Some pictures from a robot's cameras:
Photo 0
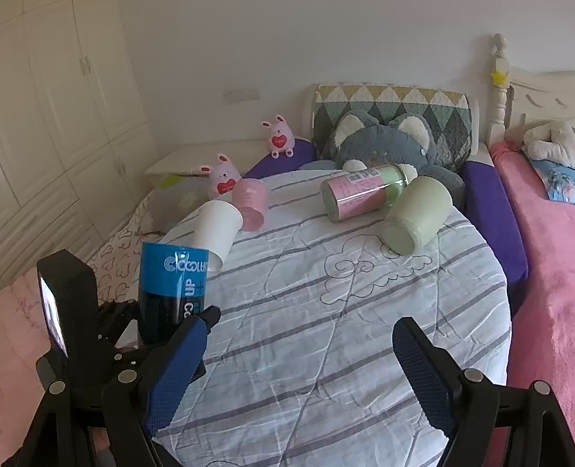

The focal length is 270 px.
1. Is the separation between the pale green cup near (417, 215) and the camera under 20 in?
yes
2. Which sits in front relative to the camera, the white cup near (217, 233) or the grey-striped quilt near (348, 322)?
the grey-striped quilt
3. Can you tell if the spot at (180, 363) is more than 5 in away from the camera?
no
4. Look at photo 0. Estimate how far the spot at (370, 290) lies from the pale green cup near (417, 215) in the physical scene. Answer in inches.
roughly 4.5 in
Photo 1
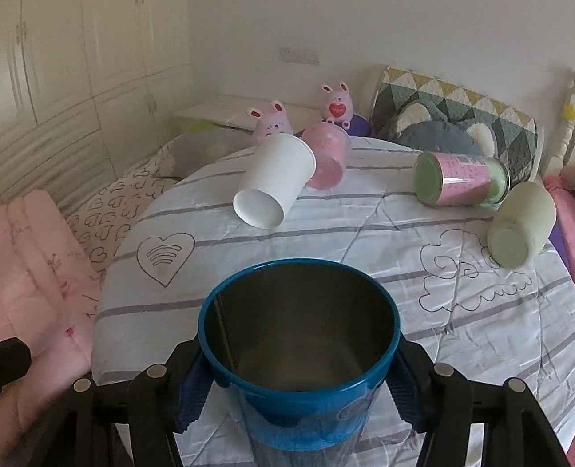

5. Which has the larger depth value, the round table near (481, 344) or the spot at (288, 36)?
the spot at (288, 36)
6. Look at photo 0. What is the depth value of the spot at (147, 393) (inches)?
roughly 2.5 in
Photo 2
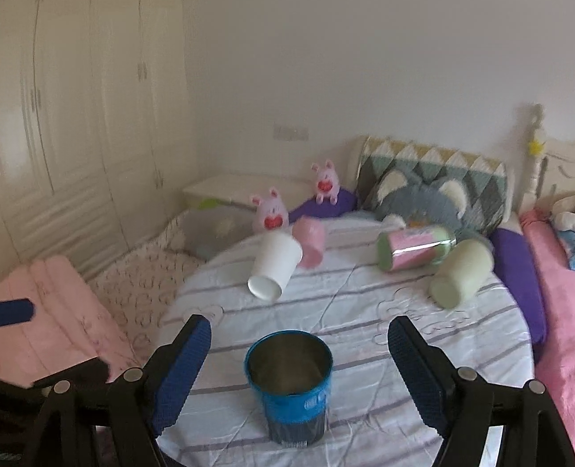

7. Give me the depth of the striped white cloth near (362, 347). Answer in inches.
roughly 12.1 in
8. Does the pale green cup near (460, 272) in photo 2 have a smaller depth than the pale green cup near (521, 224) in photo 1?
no
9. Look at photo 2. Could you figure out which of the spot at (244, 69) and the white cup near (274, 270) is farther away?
the spot at (244, 69)
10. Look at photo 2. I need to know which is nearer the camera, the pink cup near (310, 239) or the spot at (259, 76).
the pink cup near (310, 239)
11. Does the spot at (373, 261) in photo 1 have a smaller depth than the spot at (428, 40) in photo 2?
yes
